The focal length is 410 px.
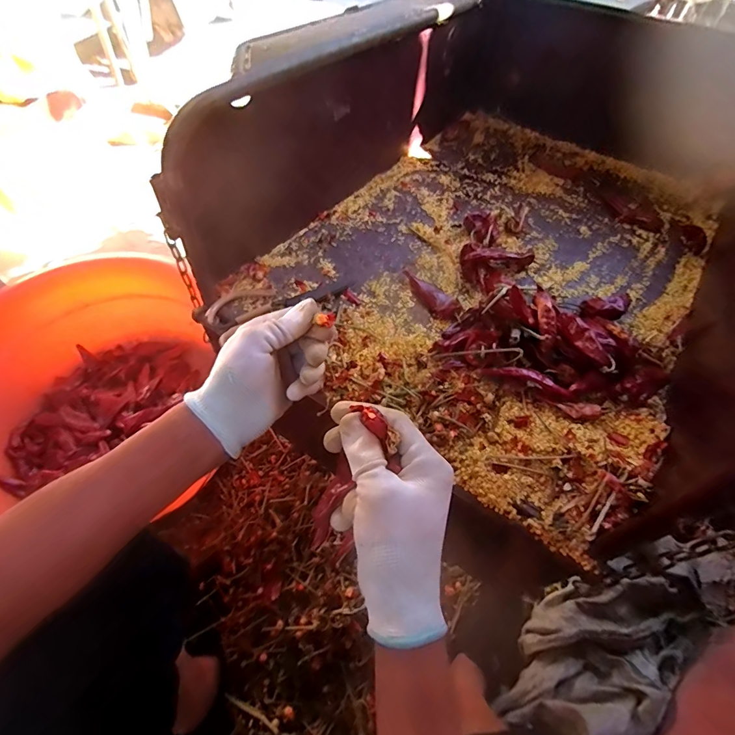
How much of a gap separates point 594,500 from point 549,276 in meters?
0.336

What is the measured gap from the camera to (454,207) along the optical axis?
2.236ft

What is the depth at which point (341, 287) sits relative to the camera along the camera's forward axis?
549 mm

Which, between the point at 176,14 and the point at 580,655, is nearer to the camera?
the point at 580,655

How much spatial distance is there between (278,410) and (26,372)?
0.800 m

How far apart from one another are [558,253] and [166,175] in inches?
21.24

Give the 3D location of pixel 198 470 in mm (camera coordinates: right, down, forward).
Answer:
(-134, 82, 322)

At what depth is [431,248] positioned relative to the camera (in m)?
0.617

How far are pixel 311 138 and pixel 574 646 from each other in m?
0.842

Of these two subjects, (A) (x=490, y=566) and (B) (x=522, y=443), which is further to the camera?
(A) (x=490, y=566)

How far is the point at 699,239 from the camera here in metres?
0.621

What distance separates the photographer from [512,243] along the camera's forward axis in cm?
63.0

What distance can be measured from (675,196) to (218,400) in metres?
0.861

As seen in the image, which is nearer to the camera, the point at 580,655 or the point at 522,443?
the point at 522,443

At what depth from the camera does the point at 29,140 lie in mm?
1091

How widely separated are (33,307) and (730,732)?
1255 mm

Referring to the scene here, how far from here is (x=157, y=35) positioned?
195.4 cm

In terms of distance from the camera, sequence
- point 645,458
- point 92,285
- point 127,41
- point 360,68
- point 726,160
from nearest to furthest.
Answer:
point 645,458 → point 360,68 → point 726,160 → point 92,285 → point 127,41

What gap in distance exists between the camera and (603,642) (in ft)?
2.095

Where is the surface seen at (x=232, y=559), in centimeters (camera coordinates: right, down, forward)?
(-23.3, 33.0, 70.1)

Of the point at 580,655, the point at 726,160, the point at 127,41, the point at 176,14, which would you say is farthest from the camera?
the point at 176,14

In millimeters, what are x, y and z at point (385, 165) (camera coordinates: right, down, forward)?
(32, -363, 732)

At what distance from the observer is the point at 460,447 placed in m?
0.411
